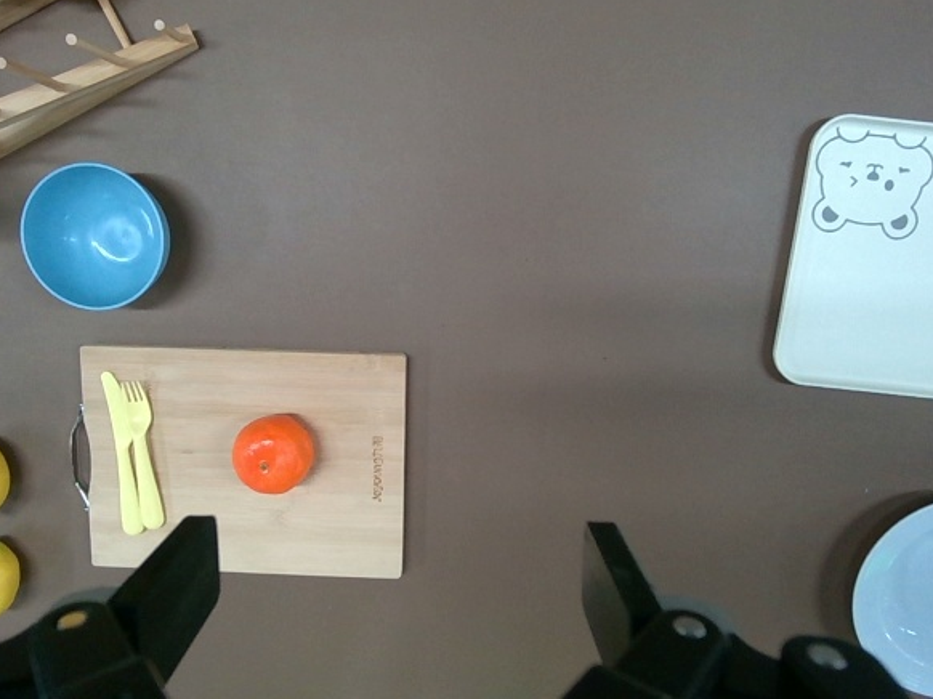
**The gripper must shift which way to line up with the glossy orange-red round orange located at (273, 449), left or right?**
left

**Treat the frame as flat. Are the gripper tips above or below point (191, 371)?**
below

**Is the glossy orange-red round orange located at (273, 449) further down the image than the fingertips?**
no

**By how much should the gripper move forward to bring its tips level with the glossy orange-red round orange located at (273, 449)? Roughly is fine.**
approximately 41 centimetres

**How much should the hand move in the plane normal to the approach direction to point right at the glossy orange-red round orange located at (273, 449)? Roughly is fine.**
15 centimetres left, then 9 centimetres down

